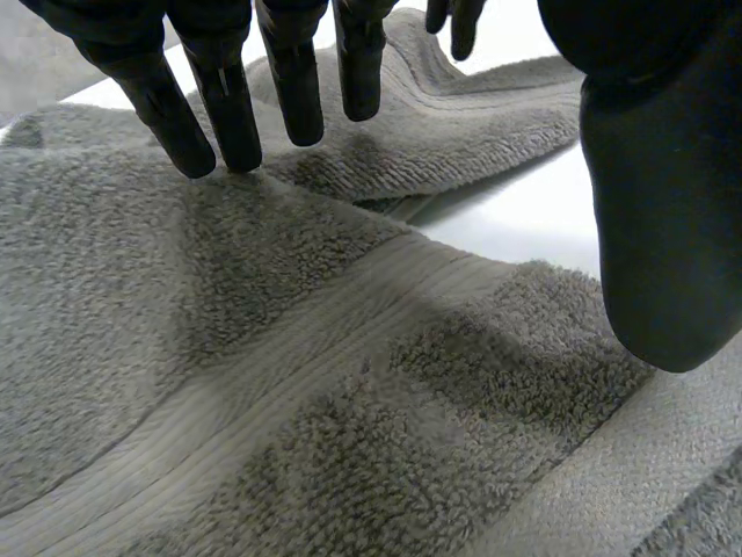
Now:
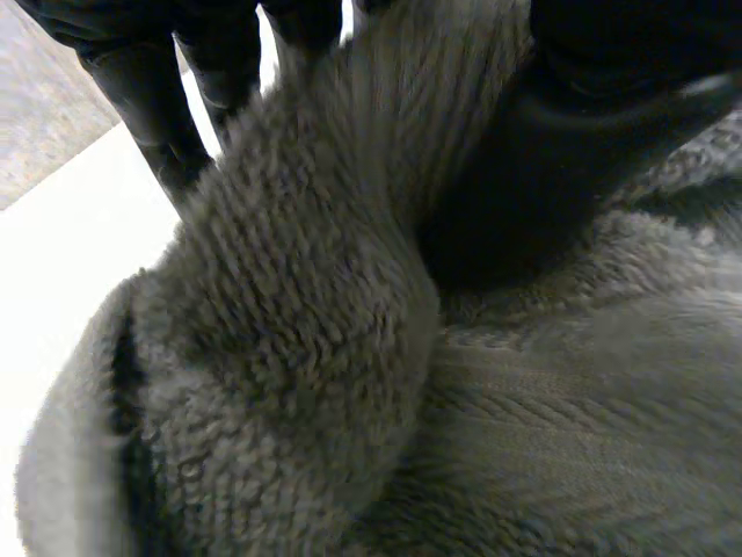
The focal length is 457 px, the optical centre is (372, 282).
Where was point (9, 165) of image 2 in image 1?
out of view
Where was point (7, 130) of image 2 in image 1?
out of view
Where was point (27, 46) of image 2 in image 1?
out of view
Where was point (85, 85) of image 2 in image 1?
out of view
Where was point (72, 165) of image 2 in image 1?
out of view
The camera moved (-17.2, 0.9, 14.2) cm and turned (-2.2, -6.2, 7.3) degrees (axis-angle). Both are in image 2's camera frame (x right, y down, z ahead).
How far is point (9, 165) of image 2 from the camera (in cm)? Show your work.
In image 1: out of view, so can't triangulate
Depth: about 47.5 cm
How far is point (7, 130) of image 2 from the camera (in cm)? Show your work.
In image 1: out of view, so can't triangulate
Depth: about 46.9 cm
